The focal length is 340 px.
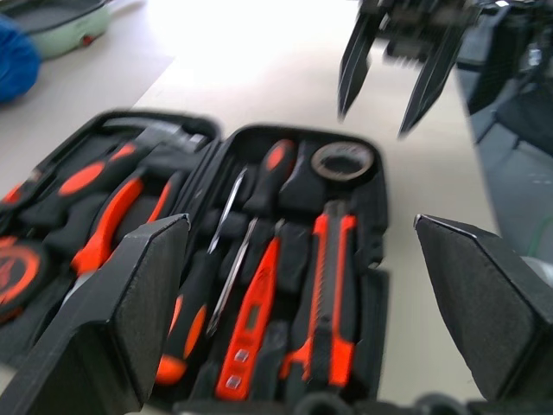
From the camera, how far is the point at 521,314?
0.061 m

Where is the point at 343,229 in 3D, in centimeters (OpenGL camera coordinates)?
(4.8, -1.4, -24.5)

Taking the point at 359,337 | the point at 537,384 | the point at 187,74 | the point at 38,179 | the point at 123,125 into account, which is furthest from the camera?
the point at 187,74

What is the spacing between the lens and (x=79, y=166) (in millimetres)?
294

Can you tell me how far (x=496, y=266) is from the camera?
6.8cm

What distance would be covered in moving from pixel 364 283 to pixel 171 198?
0.154 m

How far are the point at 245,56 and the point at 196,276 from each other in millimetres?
377

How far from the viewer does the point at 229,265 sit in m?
0.231

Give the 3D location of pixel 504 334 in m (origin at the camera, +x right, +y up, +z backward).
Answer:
(0.044, -0.024, -0.065)

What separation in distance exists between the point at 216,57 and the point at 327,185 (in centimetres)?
31.5

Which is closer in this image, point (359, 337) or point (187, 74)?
point (359, 337)

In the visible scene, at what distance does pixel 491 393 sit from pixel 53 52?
24.27 inches

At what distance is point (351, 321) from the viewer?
201 mm

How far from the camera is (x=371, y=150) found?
0.299m

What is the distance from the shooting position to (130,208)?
0.267 metres

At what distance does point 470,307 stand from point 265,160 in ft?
0.771

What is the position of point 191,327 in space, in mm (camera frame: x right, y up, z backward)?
(-49, -68, -197)

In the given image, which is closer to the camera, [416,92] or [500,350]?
[500,350]

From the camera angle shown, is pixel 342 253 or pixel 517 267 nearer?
pixel 517 267

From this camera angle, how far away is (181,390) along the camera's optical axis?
18.2 cm

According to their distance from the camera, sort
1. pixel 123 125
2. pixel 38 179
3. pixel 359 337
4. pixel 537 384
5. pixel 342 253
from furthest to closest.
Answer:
pixel 123 125
pixel 38 179
pixel 342 253
pixel 359 337
pixel 537 384

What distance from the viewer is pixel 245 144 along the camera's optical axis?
12.64 inches

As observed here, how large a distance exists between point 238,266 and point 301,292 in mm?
45
